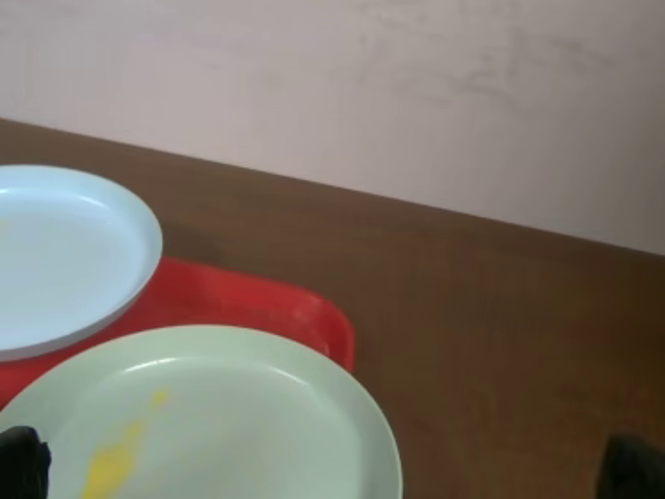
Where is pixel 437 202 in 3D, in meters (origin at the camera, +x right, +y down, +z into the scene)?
(0.114, -0.052, 0.633)

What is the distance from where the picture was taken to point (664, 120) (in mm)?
583

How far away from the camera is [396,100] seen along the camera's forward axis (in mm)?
585

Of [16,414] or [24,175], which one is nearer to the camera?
[16,414]

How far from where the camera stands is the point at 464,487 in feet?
1.026

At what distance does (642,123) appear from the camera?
1.920 feet

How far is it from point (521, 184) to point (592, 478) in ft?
1.148

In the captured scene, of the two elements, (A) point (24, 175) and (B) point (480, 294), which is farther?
(B) point (480, 294)

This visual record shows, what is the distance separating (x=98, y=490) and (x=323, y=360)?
12.8 centimetres

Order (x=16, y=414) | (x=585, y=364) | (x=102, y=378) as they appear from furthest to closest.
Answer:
(x=585, y=364), (x=102, y=378), (x=16, y=414)

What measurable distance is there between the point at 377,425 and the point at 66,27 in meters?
0.505

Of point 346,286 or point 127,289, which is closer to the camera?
point 127,289

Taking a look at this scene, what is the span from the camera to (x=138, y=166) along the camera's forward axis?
1.873ft

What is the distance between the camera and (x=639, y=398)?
41.4 centimetres

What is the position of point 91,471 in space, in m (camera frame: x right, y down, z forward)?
(-0.111, 0.102, 0.263)

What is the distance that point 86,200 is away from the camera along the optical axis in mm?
432

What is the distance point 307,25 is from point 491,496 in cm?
44.0

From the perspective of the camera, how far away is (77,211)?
427 mm

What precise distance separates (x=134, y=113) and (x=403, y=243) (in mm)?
313

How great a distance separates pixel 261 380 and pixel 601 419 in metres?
0.230

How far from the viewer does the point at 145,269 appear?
0.384m

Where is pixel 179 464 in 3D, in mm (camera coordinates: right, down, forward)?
(-74, 104, 277)

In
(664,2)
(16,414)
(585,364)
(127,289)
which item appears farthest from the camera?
(664,2)
